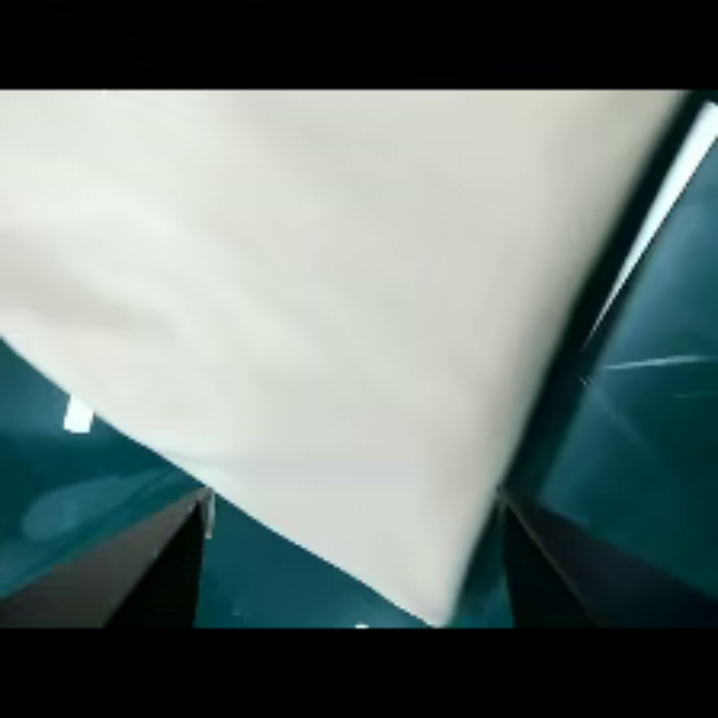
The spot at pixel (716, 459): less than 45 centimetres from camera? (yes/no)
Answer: yes
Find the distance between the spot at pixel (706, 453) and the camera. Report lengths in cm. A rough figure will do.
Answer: 19 centimetres
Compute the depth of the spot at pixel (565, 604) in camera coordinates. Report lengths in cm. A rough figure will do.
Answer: 13 centimetres
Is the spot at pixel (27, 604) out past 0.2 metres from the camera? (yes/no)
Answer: no
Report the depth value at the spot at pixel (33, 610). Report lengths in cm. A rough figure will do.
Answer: 11 centimetres
